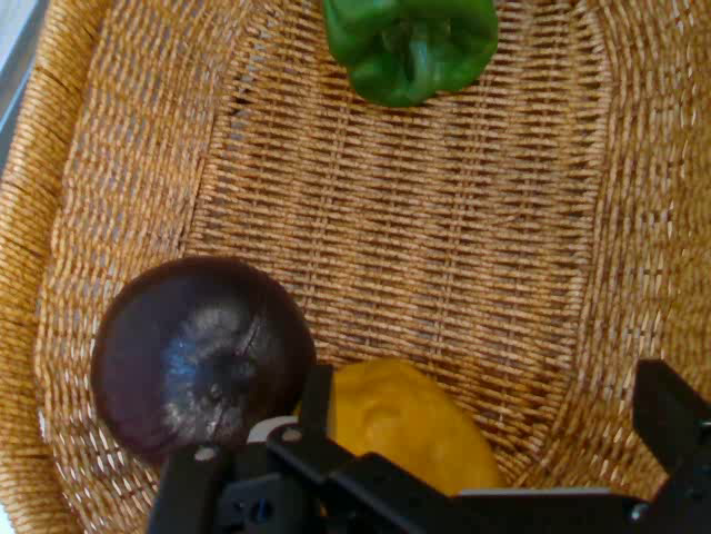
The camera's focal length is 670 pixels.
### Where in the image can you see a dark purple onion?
(199,356)

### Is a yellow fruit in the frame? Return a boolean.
true

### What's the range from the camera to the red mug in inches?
I don't see any red mug in this image.

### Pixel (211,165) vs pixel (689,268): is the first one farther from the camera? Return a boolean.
true

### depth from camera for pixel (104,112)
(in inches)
11.0 inches

